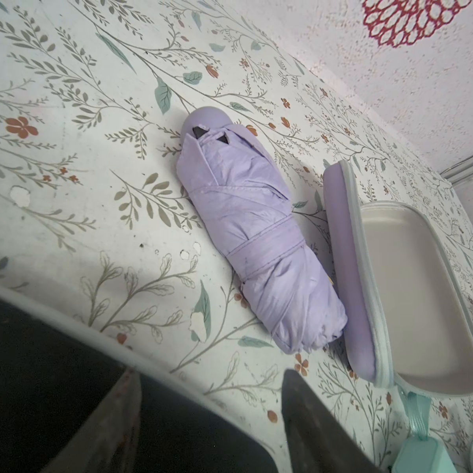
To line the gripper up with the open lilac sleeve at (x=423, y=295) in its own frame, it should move 20.3 centimetres right and 7.9 centimetres down.
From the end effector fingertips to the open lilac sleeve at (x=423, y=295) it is 26.1 centimetres.
